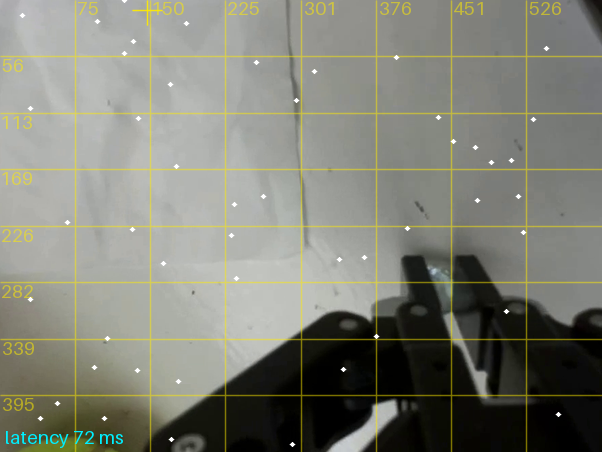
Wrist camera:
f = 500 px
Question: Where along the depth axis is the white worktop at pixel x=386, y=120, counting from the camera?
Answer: 15.9 cm.

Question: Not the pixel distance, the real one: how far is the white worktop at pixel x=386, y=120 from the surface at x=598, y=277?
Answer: 9.7 cm.

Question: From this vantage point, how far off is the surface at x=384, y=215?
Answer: 17.0 cm.

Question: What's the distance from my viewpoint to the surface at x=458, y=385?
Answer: 8.9 cm.

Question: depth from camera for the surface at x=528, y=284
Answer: 17.5 cm.

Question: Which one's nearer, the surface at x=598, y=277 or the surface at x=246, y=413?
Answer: The surface at x=246, y=413.

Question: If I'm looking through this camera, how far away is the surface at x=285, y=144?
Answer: 16.4 cm.

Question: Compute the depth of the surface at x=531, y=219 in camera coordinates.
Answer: 16.6 cm.

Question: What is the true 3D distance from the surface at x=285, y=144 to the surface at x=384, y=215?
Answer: 4.1 cm.

